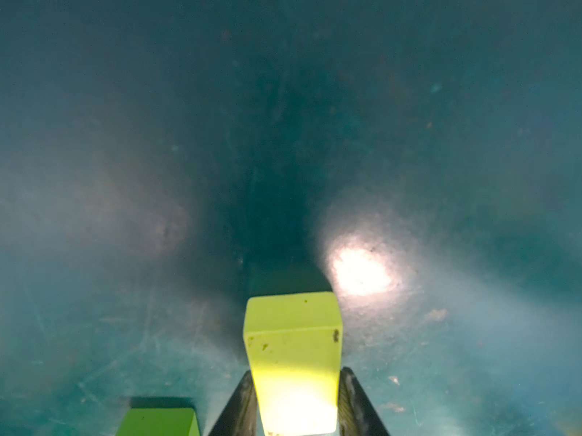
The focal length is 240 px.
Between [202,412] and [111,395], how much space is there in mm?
40

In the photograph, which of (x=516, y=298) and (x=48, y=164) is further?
(x=516, y=298)

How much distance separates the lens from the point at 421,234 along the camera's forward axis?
7.6 centimetres

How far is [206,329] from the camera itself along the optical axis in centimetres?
8.8

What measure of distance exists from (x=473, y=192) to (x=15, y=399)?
19.0 centimetres

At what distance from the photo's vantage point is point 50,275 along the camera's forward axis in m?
0.08

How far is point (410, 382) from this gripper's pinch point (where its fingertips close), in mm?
61

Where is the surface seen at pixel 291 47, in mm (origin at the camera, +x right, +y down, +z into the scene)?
(0, -34, 55)

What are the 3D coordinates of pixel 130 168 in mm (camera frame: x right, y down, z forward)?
(-41, -12, 64)

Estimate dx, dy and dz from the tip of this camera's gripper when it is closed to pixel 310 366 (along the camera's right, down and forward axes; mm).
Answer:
(5, -13, -14)

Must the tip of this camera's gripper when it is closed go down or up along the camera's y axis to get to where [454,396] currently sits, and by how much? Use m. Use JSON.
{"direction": "down", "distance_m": 0.027}

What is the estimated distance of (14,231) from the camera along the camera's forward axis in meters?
0.07

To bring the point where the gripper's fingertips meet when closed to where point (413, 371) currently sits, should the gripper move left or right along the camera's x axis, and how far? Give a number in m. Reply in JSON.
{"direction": "right", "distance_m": 0.055}

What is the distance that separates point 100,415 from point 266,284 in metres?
0.11

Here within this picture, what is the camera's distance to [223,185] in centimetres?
6.7

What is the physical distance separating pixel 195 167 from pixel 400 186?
2.21 inches

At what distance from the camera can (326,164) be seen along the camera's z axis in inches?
2.59

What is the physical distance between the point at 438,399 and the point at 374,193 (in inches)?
4.58

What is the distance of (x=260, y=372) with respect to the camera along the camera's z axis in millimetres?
76

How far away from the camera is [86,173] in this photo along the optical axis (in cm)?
6.4

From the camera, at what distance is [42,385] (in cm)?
9.7

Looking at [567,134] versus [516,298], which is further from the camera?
[516,298]

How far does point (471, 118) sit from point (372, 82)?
2.8cm

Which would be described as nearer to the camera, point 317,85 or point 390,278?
point 317,85

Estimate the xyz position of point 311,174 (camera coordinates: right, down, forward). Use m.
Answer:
(0.006, -0.011, 0.067)
